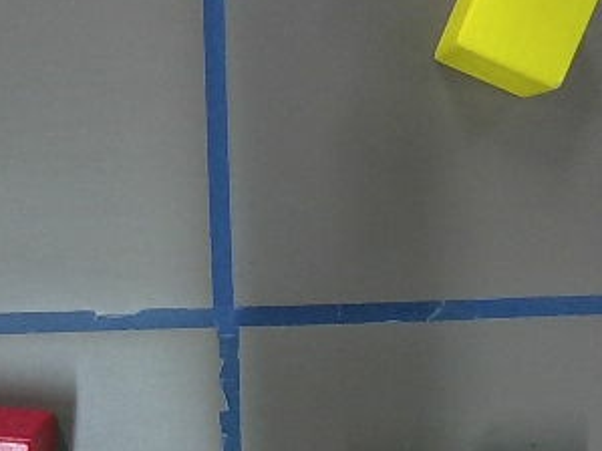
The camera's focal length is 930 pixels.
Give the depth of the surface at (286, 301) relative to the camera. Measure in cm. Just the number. 45.1
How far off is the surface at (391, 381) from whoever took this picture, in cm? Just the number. 45.6
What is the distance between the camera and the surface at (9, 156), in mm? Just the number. 439
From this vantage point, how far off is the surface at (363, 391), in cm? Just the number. 45.5
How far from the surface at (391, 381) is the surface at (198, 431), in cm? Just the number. 9.8
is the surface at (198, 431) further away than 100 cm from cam no
